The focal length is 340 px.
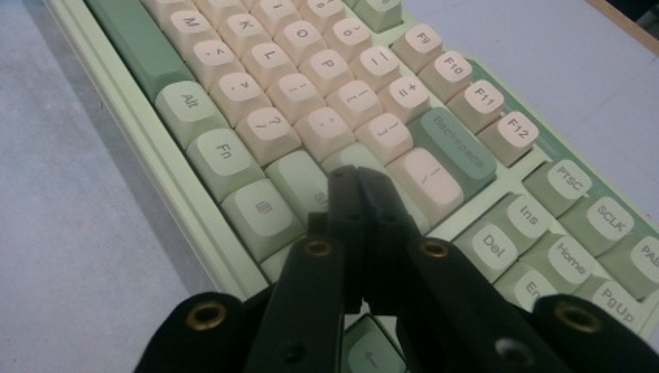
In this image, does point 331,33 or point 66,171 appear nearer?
point 66,171

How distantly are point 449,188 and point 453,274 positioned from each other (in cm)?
6.2

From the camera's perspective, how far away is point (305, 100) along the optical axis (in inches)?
4.96

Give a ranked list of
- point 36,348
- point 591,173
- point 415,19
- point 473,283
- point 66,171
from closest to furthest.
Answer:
point 473,283 → point 36,348 → point 66,171 → point 591,173 → point 415,19

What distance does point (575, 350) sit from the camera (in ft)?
0.169

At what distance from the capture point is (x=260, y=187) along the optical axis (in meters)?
0.106

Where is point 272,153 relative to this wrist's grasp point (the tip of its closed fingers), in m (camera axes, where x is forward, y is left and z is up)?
(0.002, 0.028, 0.018)

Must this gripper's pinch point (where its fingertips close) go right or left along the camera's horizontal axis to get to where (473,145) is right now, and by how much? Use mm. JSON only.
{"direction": "right", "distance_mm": 46}

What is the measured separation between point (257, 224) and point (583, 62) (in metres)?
0.283

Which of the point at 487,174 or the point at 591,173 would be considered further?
the point at 591,173

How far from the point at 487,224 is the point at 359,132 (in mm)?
56

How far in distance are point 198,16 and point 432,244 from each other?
0.127 meters

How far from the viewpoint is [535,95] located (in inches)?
8.57

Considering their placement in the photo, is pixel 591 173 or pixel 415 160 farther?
pixel 591 173

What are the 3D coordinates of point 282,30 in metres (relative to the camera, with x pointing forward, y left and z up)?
(0.143, 0.020, 0.066)

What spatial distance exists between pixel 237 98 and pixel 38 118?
8.1 cm

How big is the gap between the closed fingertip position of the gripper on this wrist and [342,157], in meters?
0.018

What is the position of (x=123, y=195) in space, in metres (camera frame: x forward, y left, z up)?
(0.123, 0.075, -0.003)

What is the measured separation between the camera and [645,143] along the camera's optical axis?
0.222 m

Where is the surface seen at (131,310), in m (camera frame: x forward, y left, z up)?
(0.107, 0.063, -0.039)

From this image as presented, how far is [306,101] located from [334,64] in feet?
0.080

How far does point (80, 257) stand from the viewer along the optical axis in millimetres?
110

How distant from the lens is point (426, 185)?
0.391ft

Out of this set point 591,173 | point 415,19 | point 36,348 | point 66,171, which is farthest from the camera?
point 415,19

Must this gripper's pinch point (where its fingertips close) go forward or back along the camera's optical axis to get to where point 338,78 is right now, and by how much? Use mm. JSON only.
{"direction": "forward", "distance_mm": 23}

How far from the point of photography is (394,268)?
0.076 metres

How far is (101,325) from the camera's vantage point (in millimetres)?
103
